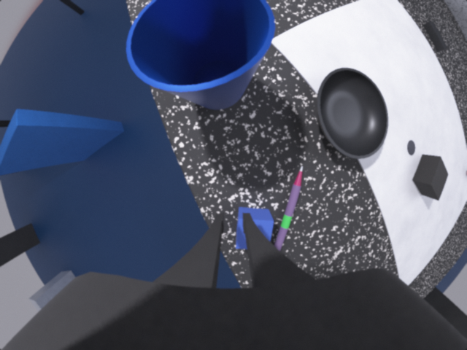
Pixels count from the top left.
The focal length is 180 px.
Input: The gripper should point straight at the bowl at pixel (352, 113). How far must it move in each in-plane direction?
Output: right: 13.4 cm / up: 9.6 cm
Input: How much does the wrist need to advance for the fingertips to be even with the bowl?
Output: ~4.7 cm
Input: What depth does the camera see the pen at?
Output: ~18.2 cm
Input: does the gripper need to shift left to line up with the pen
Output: nope
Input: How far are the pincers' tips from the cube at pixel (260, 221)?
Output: ~4.0 cm
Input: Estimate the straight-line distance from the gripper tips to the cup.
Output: ~15.2 cm
